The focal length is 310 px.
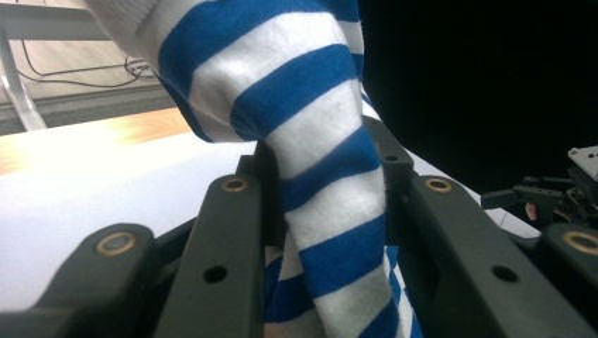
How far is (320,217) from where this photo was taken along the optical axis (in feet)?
0.244

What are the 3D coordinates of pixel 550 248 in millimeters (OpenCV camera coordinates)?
(51, 16, 62)

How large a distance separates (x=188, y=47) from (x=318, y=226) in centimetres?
5.2

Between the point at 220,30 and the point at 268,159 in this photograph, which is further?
the point at 268,159

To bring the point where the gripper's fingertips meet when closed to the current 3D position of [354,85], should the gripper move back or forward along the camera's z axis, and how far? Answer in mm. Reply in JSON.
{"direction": "back", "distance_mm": 29}

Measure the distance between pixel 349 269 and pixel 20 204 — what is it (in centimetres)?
34.1

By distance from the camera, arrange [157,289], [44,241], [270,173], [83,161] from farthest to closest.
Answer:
[83,161]
[44,241]
[270,173]
[157,289]

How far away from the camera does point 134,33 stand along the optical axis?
0.076m

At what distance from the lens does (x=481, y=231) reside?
2.52 inches

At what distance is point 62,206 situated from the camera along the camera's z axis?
0.957 feet

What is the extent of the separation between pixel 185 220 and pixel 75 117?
1538 millimetres

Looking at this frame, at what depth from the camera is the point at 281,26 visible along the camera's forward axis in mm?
71

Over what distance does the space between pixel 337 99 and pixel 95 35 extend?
2326mm

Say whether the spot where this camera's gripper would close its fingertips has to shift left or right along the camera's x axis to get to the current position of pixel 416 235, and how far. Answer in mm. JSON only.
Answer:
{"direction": "right", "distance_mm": 26}

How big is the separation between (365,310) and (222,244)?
0.040 m

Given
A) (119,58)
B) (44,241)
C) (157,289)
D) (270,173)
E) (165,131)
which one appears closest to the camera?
(157,289)

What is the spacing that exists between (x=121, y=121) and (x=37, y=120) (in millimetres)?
1230

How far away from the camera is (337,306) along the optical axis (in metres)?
0.074

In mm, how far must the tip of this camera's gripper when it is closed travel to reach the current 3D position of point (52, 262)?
263

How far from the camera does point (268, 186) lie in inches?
3.55

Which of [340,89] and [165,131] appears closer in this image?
[340,89]

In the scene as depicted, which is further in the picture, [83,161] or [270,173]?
[83,161]

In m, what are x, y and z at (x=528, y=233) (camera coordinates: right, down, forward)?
(0.357, 0.100, 0.473)

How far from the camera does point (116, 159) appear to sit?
0.359 m

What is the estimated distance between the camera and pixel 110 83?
71.64 inches

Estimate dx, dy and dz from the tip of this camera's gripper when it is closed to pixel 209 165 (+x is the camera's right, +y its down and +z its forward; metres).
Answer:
(-0.120, 0.000, 0.288)

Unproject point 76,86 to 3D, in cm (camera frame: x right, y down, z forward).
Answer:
(-123.7, -46.1, 169.0)
